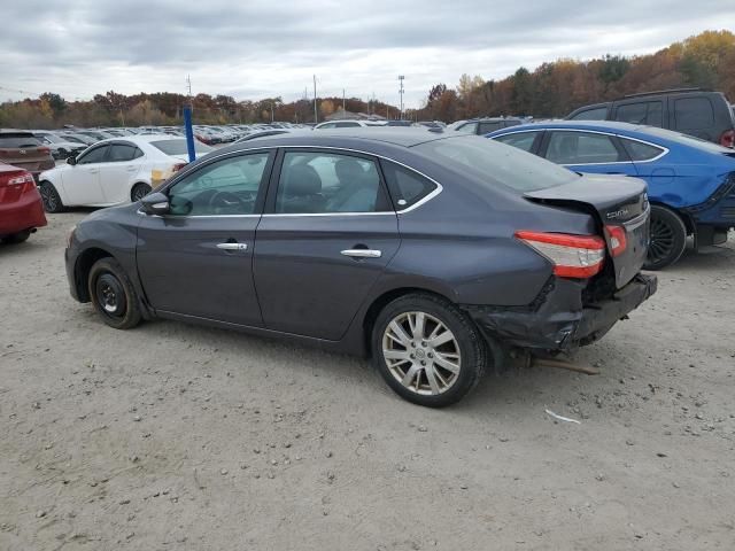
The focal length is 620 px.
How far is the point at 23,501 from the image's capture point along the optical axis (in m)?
2.96

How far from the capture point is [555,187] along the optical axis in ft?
12.5

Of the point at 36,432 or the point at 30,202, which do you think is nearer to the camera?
the point at 36,432

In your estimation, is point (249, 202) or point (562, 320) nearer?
point (562, 320)

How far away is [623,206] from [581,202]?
1.17 feet

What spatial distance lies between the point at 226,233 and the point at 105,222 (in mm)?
1400

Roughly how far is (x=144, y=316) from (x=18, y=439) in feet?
5.23

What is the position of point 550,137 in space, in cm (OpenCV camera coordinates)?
(215, -162, 730)

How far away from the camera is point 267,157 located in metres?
4.21

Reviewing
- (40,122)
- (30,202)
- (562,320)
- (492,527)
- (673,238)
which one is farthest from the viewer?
(40,122)

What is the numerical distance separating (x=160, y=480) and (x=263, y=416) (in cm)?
76

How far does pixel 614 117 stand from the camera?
988 centimetres

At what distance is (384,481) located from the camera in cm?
302

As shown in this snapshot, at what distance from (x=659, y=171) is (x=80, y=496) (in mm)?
5997

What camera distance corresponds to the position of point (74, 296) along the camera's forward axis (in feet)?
17.8

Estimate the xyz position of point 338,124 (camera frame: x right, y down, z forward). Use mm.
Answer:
(-979, -5047, 20797)

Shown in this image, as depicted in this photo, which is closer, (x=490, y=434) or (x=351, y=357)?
(x=490, y=434)

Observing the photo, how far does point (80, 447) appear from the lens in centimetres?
343

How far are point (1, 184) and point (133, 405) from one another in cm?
588

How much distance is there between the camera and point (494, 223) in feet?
10.9

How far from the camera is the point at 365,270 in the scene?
3672 millimetres

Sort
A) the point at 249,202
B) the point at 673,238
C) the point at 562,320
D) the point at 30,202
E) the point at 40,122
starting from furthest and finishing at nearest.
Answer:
1. the point at 40,122
2. the point at 30,202
3. the point at 673,238
4. the point at 249,202
5. the point at 562,320

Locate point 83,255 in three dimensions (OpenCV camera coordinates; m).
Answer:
(-2.40, -0.17, 5.25)
